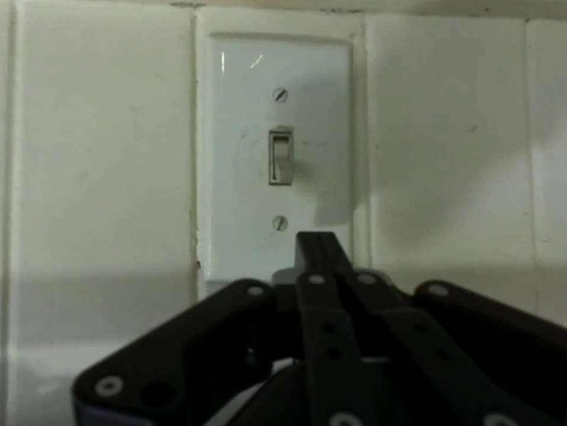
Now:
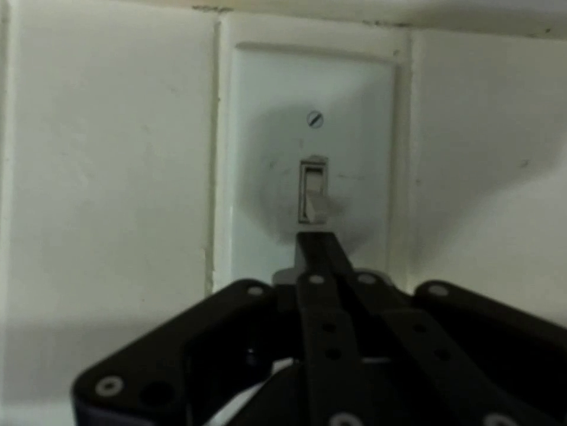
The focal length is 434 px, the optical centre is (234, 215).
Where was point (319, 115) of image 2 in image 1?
[284, 91]
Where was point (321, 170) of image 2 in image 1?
[287, 138]
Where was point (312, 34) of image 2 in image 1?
[276, 22]
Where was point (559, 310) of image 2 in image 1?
[513, 259]
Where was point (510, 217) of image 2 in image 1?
[462, 176]
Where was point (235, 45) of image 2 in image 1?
[209, 35]
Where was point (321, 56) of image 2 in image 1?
[285, 41]
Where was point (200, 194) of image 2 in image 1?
[182, 163]
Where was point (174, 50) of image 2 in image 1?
[156, 41]
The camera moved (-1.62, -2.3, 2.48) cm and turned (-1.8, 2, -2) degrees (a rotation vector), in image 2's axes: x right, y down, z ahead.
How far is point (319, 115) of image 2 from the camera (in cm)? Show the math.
Same point in image 1: (284, 91)
Lens distortion: small
Corrected for the turn = (284, 91) rotated by (1.8, -2, 2) degrees = (274, 78)
Parallax in x = 274 − 319 = -45 px
Pixels from centre = 274 − 234 = 40 px
Depth = (focal length × move right − pixels from centre × move ahead) ÷ parallax = (434 × (-1.62) − 40 × 2.48) ÷ (-45) = (-703.08 − 99.2) ÷ (-45) = -802.28 ÷ (-45) = 17.8 cm
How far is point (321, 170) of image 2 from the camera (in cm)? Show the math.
Same point in image 1: (287, 138)
Lens distortion: small
Corrected for the turn = (287, 138) rotated by (1.8, -2, 2) degrees = (275, 126)
Parallax in x = 275 − 321 = -46 px
Pixels from centre = 275 − 234 = 41 px
Depth = (focal length × move right − pixels from centre × move ahead) ÷ parallax = (434 × (-1.62) − 41 × 2.48) ÷ (-46) = (-703.08 − 101.68) ÷ (-46) = -804.76 ÷ (-46) = 17.5 cm
